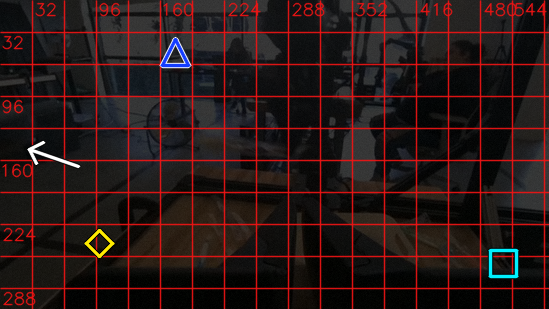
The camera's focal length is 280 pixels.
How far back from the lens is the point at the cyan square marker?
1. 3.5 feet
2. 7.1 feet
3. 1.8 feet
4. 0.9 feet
3.

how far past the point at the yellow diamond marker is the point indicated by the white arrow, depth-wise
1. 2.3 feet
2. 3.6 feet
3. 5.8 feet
2.

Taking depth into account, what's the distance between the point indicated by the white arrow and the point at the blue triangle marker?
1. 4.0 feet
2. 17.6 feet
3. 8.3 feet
3.

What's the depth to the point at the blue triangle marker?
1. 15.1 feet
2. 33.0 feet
1.

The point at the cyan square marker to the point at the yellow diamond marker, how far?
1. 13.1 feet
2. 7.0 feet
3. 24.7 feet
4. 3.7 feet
2.

